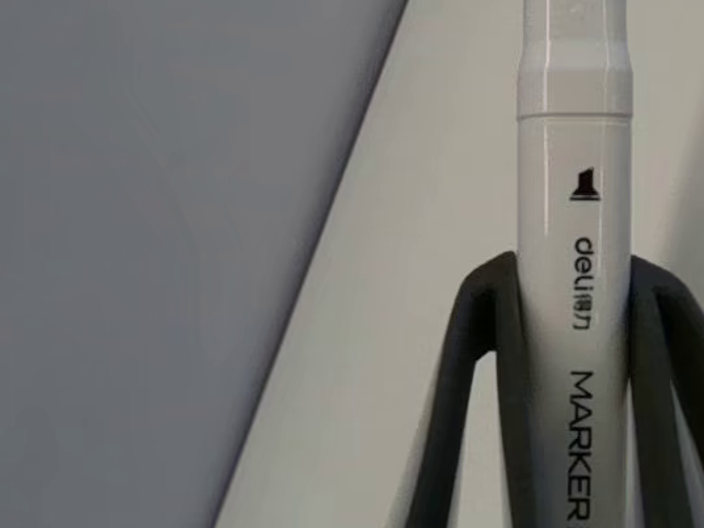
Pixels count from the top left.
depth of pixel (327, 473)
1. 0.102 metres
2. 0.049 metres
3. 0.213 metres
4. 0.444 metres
3
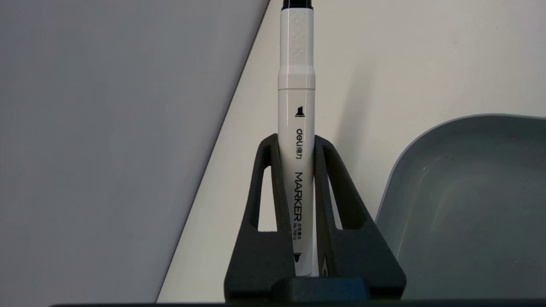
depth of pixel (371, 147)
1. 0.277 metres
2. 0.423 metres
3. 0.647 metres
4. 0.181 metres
4
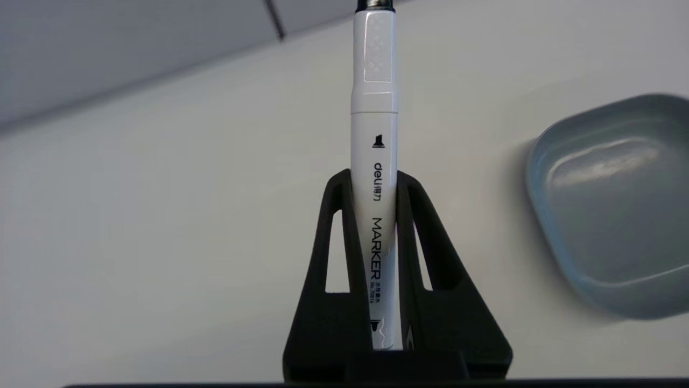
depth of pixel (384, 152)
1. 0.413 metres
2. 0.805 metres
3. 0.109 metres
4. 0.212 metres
3
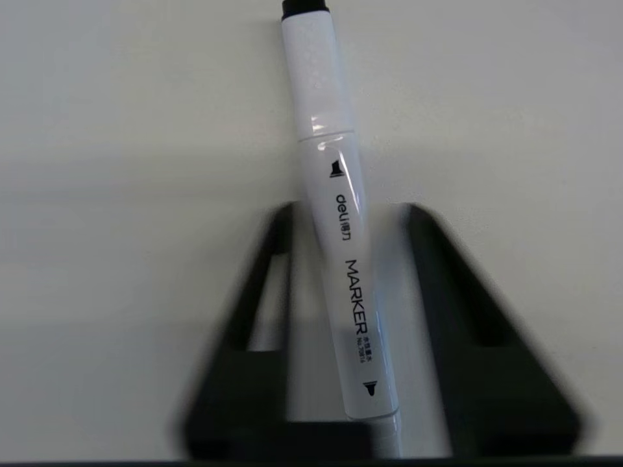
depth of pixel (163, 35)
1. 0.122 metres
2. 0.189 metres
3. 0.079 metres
1
